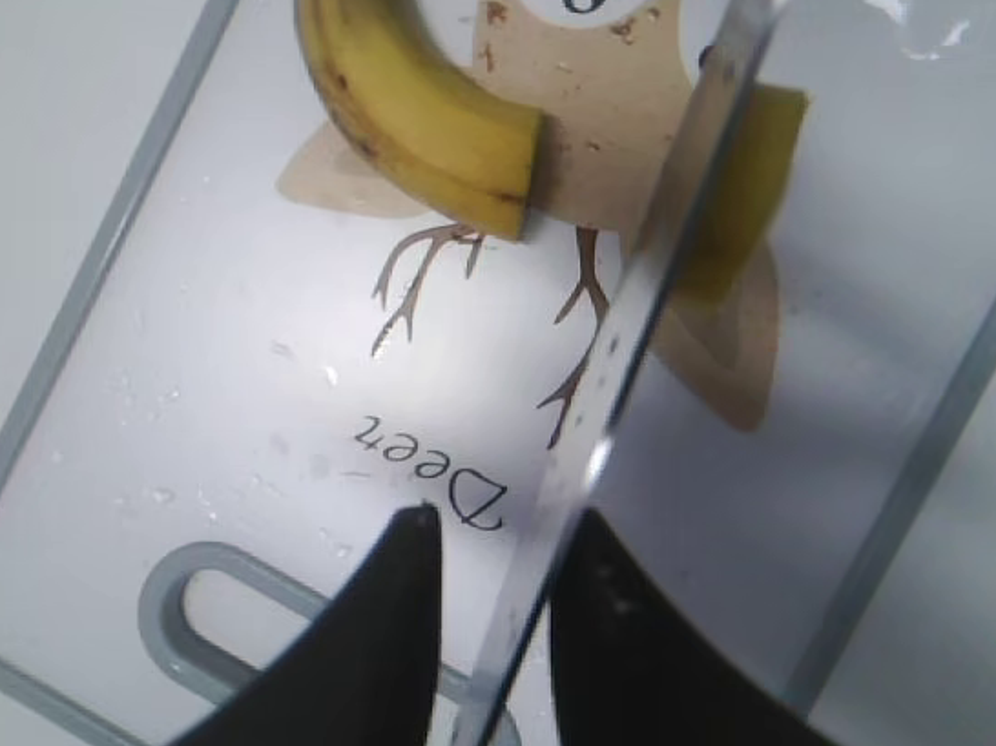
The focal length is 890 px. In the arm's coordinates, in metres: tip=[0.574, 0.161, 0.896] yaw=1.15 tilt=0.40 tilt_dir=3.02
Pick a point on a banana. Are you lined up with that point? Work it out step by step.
Banana: at (446, 139)
Spot straight below the gripper: (541, 470)
Offset right in the picture ≈ -0.021 m
Offset up in the picture ≈ 0.081 m
Picture right, in the arm's axes = (cos(yaw), sin(yaw)) = (cos(1.15), sin(1.15)) = (0.408, 0.913)
Picture up, in the arm's axes = (-sin(yaw), cos(yaw)) = (-0.913, 0.408)
Move = offset right · picture right + offset up · picture up = -0.021 · (0.408, 0.913) + 0.081 · (-0.913, 0.408) = (-0.083, 0.014) m
New position = tip + move = (0.574, 0.161) + (-0.083, 0.014) = (0.491, 0.175) m
Distance to move = √((-0.083)² + 0.014²) = 0.084 m
Lined up (within 0.02 m)? 0.084 ≥ 0.02, so no
